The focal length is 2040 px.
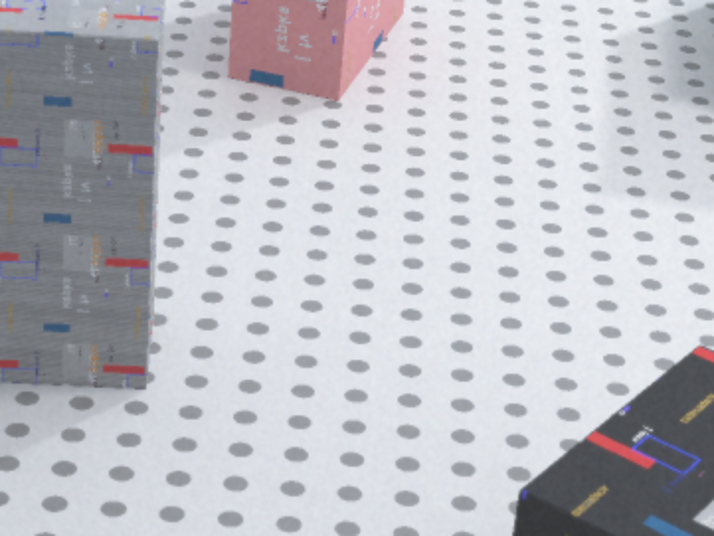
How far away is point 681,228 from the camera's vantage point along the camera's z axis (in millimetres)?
1015

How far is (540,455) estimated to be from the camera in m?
0.842

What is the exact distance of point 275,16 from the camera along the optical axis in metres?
1.090

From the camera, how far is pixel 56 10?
0.789 metres

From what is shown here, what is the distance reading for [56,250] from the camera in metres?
0.821

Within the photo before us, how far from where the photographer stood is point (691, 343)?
3.035ft

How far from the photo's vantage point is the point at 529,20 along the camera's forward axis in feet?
3.992

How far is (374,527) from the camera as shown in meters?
0.793

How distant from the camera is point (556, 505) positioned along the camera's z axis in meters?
0.692
